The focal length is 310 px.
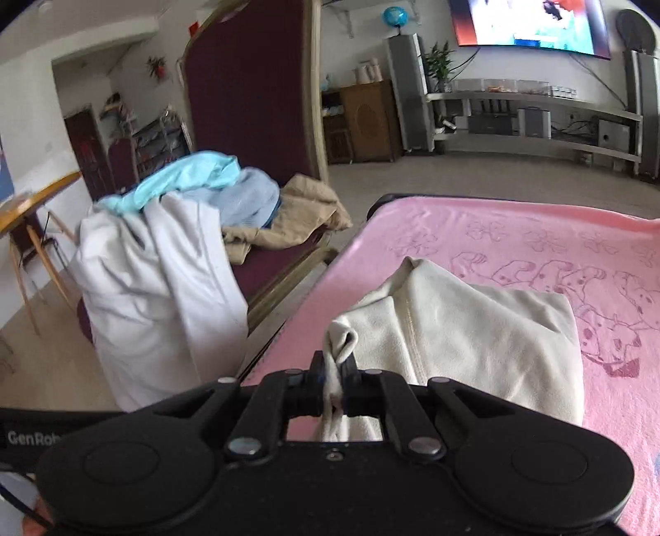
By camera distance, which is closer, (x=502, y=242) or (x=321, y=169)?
(x=502, y=242)

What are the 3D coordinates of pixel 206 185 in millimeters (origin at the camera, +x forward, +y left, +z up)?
(332, 157, 119)

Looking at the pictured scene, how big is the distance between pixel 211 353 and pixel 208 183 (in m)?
0.201

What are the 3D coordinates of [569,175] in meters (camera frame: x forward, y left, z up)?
(1.438, -1.475, 0.690)

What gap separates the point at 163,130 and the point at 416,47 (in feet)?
10.120

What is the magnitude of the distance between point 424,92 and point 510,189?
981 mm

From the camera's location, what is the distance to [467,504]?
0.038 m

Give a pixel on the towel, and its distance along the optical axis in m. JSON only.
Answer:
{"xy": [516, 243], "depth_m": 0.378}

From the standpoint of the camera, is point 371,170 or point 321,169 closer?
point 321,169

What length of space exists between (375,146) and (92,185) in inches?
138.74

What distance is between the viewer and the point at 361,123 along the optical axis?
202.2 cm

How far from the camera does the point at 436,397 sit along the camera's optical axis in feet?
0.265

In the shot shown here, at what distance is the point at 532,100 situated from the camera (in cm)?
145.1

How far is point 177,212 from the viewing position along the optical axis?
27.2cm

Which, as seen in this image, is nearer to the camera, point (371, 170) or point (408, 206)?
point (408, 206)

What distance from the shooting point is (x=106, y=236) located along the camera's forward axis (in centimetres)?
25.6

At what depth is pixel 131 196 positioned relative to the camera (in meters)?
0.272

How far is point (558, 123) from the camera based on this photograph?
4.975 ft
